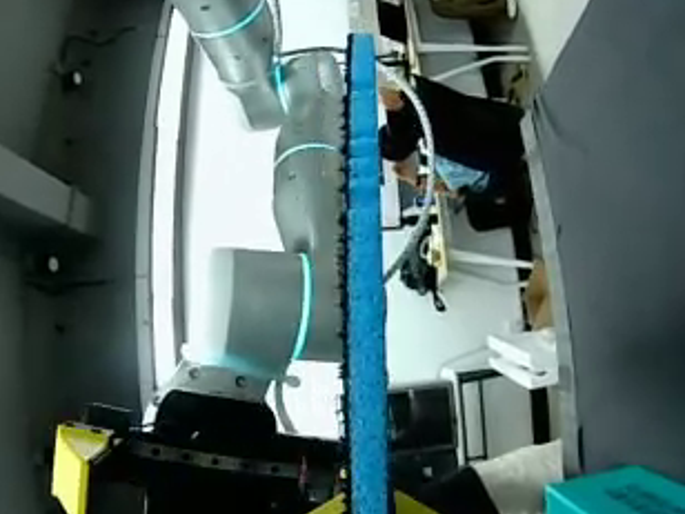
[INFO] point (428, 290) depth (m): 2.9
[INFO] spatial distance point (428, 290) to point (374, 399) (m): 2.9
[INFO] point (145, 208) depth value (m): 3.0
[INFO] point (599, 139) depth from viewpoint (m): 0.6
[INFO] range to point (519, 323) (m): 2.9
